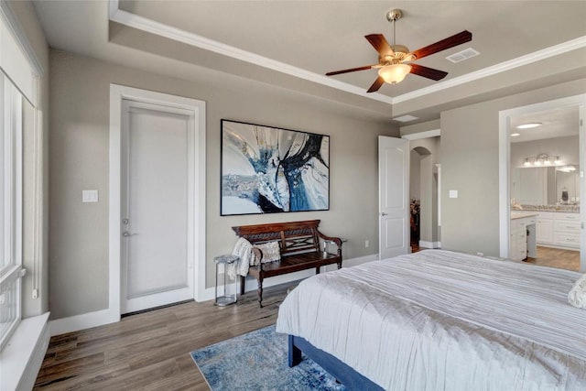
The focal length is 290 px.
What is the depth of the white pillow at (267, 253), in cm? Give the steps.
Opposite edges: (255, 247), (278, 242)
True size ~ 28.9 cm
Size in the image = sqrt((278 - 255)**2 + (247 - 242)**2) = 24 px
Depth = focal length * true size / size in the image = 290 * 28.9 / 24 = 349.2 cm
